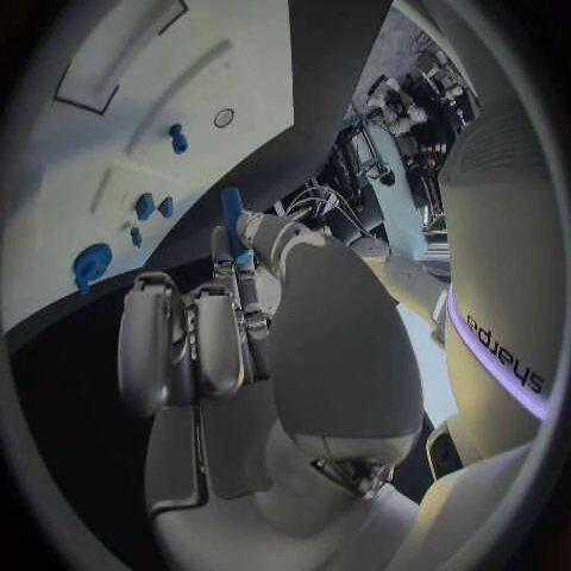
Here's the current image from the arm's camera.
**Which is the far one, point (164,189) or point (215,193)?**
point (215,193)

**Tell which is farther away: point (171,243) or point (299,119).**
point (171,243)

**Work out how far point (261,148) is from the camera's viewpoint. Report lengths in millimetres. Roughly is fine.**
225

